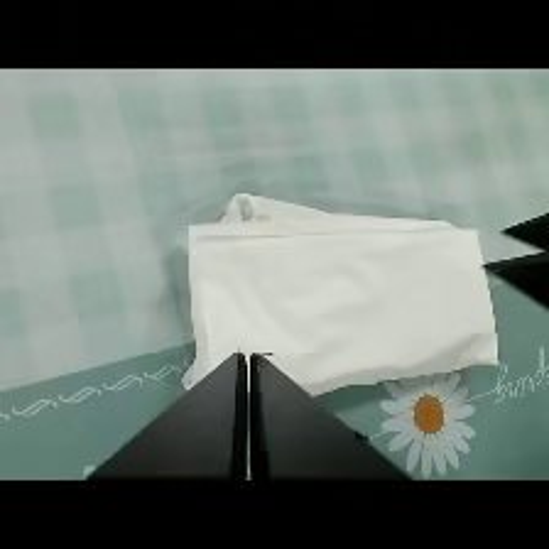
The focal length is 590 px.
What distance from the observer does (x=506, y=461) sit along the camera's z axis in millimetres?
627

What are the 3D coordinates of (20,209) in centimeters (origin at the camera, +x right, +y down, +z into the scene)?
(-18.6, -5.9, 46.5)

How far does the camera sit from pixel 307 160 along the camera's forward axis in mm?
591

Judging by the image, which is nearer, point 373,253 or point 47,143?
point 47,143

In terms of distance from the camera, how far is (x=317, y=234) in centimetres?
57.8

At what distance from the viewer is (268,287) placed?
0.544 m

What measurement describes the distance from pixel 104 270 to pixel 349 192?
26.5 cm

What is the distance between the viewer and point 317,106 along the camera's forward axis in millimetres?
610

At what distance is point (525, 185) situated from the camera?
719 millimetres

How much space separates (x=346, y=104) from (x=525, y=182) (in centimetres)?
26.1

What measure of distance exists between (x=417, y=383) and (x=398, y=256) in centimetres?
13.3

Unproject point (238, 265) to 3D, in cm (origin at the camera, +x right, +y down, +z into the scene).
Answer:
(-1.5, -1.6, 53.5)

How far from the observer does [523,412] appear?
2.134 feet

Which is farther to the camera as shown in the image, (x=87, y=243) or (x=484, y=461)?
(x=484, y=461)

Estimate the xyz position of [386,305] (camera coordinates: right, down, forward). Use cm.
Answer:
(13.1, 2.1, 59.1)

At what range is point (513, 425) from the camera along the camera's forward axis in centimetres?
64.1

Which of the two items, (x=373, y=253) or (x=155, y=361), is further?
(x=373, y=253)

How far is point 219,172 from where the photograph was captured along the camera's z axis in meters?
0.547

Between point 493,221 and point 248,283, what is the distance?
12.91 inches

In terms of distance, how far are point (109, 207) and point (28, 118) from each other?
0.096m

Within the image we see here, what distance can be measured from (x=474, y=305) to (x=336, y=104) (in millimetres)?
261
